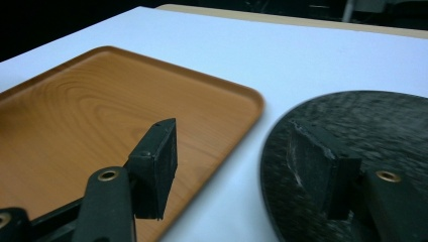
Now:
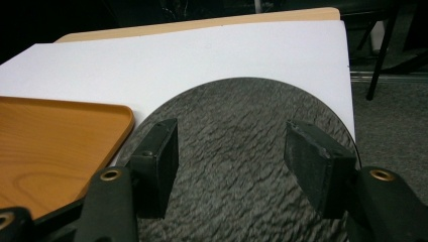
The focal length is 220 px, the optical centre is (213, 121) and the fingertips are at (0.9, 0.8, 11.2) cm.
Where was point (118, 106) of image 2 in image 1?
[246, 88]
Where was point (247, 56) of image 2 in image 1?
[400, 71]
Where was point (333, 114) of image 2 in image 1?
out of view
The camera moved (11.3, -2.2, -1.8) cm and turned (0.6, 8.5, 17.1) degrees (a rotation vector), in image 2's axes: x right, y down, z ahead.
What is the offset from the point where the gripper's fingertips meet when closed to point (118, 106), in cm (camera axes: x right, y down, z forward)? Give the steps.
In image 1: (246, 88)
Lens distortion: small
Without the rotation = (246, 88) rotated by (-0.6, -8.5, -17.1) degrees = (203, 87)
Disparity in x = 203 - 118 = 85 px
Pixels from centre = 203 - 213 = -10 px
Depth = (focal length * move right - pixels from centre * move ahead) / disparity = (220 * 11.3 - (-10) * (-1.8)) / 85 = (2486 - 18) / 85 = 2468 / 85 = 29.0 cm
Right of the camera = (x - centre x) * depth / focal length = (118 - 213) * 29.0 / 220 = -12.5 cm
Down from the camera = (y - centre y) * depth / focal length = (106 - 121) * 29.0 / 220 = -2.0 cm
Offset = (right, down, depth) - fingertips = (-12.5, -2.0, 29.0) - (0.9, 0.8, 11.2) = (-13.4, -2.8, 17.8) cm
If I closed now, would that point be between the fingertips? no
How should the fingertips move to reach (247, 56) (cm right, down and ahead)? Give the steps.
In image 1: (400, 71)
Lens distortion: small
Without the rotation = (400, 71) rotated by (-0.6, -8.5, -17.1) degrees = (330, 35)
Disparity in x = 330 - 247 = 83 px
Pixels from centre = 330 - 213 = 117 px
Depth = (focal length * move right - pixels from centre * move ahead) / disparity = (220 * 11.3 - 117 * (-1.8)) / 83 = (2486 - (-210.6)) / 83 = 2696.6 / 83 = 32.5 cm
Right of the camera ≈ 5.2 cm
Down from the camera ≈ -9.6 cm
Offset = (right, down, depth) - fingertips = (5.2, -9.6, 32.5) - (0.9, 0.8, 11.2) = (4.3, -10.4, 21.3) cm
If I closed now, would that point be between the fingertips? no
